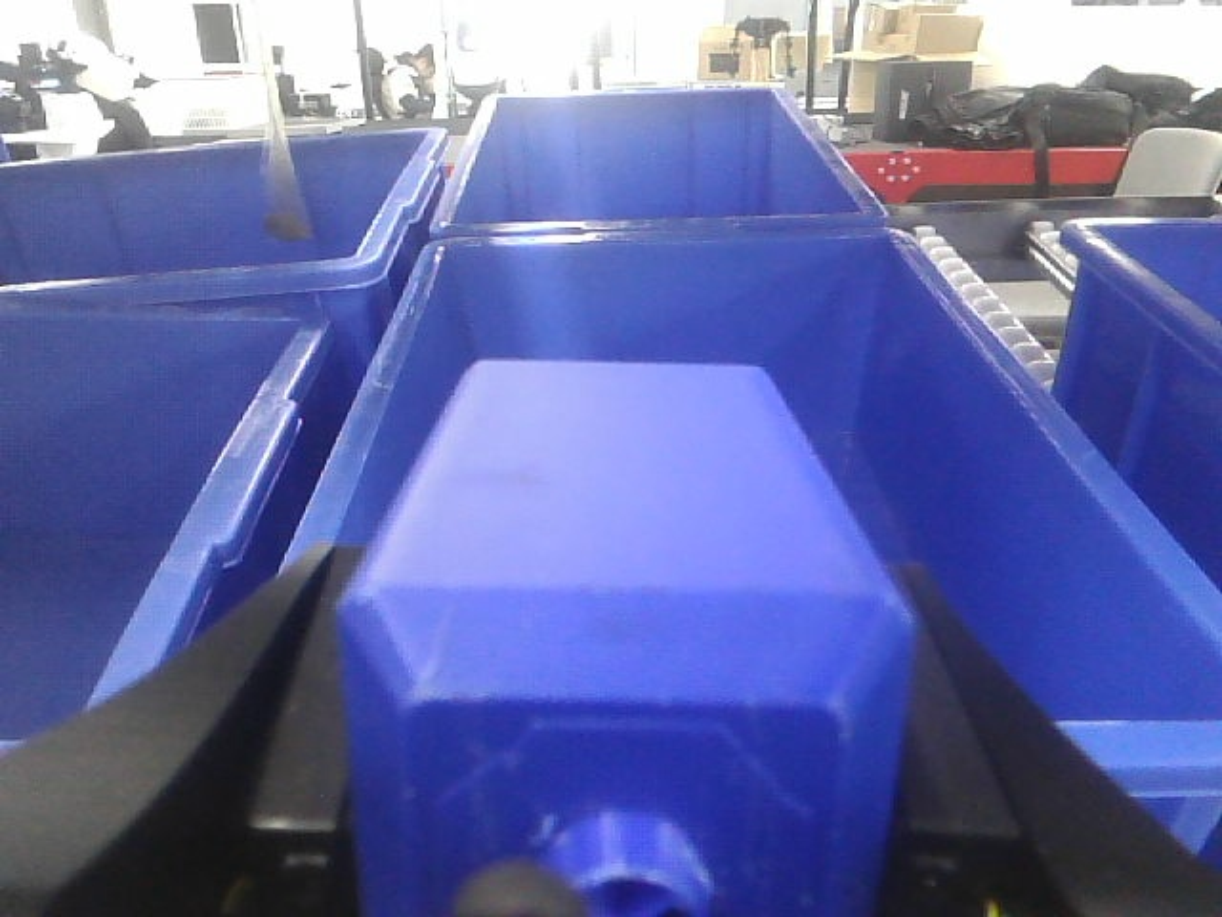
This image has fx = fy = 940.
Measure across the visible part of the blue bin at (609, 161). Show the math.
Real size ~ 33.7 cm
Opposite edges: (457, 165), (839, 155)
Apparent size = sqrt((839 - 457)**2 + (165 - 155)**2) = 382 px
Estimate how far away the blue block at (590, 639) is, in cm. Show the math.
Real size ~ 4.2 cm
Opposite edges: (344, 639), (909, 639)
Apparent size = 909 - 344 = 565 px
Depth = focal length * real size / apparent size = 940 * 4.2 / 565 = 7.0 cm
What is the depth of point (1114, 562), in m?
0.383
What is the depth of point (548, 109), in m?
1.086
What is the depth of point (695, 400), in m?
0.110
